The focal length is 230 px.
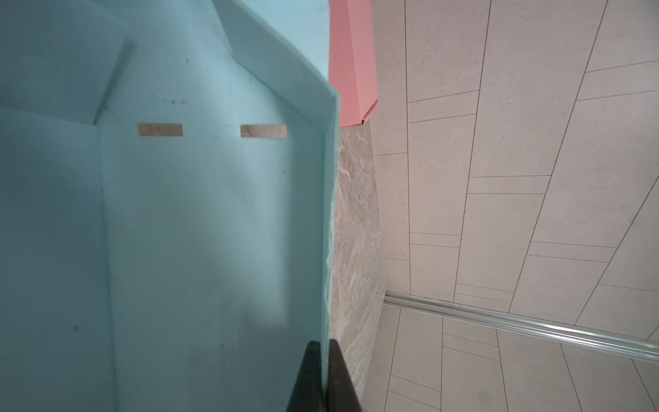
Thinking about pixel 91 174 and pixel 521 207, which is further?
pixel 521 207

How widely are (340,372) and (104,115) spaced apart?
130mm

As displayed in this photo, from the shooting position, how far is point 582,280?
52.4 cm

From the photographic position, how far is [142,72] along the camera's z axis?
9.4 centimetres

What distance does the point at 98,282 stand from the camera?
0.369 feet

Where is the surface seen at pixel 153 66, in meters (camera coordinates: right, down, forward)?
(-0.067, -0.059, 0.095)

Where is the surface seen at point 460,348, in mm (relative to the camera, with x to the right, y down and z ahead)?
(395, 326, 635)

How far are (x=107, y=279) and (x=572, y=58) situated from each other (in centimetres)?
60.5

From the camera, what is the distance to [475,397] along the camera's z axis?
55.0cm

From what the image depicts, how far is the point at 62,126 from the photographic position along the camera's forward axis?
89 millimetres

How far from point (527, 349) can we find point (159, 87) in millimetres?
875

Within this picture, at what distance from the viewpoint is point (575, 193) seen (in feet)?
1.456

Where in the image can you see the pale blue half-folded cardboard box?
(214,214)

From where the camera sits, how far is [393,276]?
74.6cm

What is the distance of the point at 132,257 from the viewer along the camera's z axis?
11.4cm

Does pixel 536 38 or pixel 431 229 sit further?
pixel 431 229

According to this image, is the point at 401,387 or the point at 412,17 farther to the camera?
the point at 401,387

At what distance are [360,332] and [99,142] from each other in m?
0.505
